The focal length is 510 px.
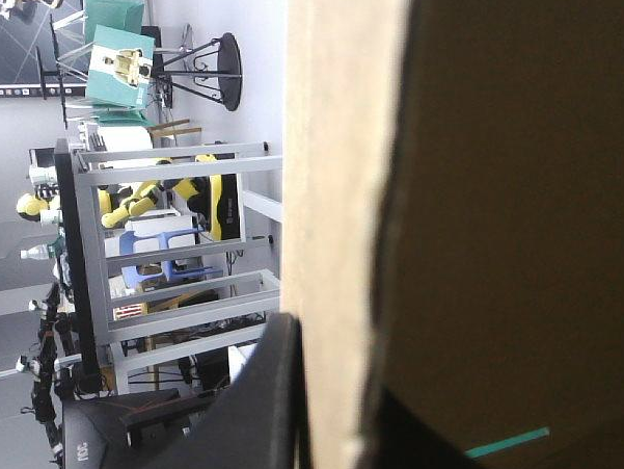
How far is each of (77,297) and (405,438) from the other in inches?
82.25

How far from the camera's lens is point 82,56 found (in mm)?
4382

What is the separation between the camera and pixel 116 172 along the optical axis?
196.0cm

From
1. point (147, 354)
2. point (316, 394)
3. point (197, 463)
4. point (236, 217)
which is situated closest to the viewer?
point (197, 463)

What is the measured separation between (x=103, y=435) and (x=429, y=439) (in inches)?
66.45

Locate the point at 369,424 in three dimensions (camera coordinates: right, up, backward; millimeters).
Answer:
(8, -27, -74)

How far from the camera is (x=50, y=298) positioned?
105.06 inches

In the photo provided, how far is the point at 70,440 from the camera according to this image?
1.52 meters

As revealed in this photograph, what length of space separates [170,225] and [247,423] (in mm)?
4824

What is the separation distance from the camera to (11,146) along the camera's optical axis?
5134mm

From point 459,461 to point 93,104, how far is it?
4.74 m

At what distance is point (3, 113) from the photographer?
5008 mm

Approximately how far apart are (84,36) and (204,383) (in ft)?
10.97

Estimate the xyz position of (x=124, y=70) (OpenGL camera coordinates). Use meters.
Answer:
(-1.575, 1.378, -4.251)

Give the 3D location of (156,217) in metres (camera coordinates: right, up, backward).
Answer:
(-1.427, 0.153, -4.682)

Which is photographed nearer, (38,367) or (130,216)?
(38,367)

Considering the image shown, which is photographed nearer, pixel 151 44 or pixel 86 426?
pixel 86 426

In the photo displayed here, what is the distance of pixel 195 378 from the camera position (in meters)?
2.33

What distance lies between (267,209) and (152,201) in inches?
70.93

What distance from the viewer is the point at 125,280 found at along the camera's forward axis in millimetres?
4226

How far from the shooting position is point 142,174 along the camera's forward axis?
6.522ft

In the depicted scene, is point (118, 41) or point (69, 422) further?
point (118, 41)

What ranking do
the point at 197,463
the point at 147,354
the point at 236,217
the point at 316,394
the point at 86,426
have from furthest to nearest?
the point at 236,217, the point at 147,354, the point at 86,426, the point at 316,394, the point at 197,463
